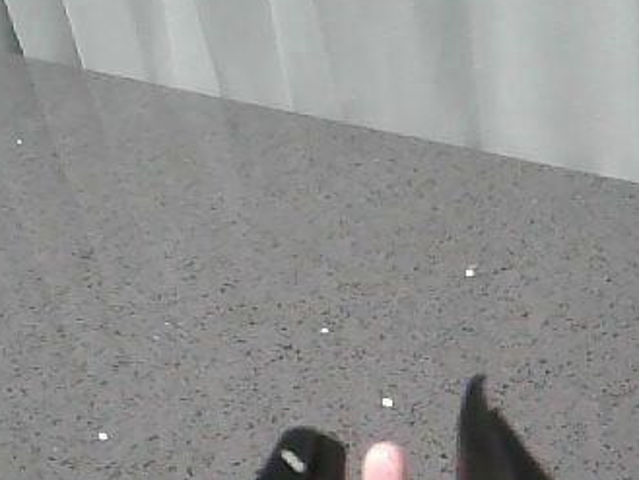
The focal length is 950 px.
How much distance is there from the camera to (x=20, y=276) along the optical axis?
653mm

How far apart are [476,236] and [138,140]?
0.342m

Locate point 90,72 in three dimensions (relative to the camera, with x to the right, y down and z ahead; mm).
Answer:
(-232, -170, 988)

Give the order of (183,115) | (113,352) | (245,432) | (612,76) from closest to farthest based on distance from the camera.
1. (245,432)
2. (113,352)
3. (612,76)
4. (183,115)

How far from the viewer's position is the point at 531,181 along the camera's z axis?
2.145 feet

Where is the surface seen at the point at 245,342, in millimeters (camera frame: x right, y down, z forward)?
(-42, 59, 549)

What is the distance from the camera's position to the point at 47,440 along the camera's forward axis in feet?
1.653

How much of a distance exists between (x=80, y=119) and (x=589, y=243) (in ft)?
1.639

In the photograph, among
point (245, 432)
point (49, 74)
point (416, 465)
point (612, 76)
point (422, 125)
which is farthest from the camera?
point (49, 74)

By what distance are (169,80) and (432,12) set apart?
12.96 inches

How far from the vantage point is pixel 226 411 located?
1.641ft

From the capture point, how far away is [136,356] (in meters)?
0.555

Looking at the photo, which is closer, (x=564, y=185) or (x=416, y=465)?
(x=416, y=465)

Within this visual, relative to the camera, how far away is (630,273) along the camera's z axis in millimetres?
545

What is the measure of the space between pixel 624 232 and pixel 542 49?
13.9 centimetres

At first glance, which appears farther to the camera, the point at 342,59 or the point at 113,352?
the point at 342,59

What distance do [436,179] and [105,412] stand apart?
0.943ft

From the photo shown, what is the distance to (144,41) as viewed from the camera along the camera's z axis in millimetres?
916

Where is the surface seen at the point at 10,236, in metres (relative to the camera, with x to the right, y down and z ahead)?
(-0.222, -0.003, 0.708)

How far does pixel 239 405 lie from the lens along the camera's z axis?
1.650ft

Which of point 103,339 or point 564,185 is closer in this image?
point 103,339

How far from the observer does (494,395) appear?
0.476m

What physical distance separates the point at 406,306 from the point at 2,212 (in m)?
0.350
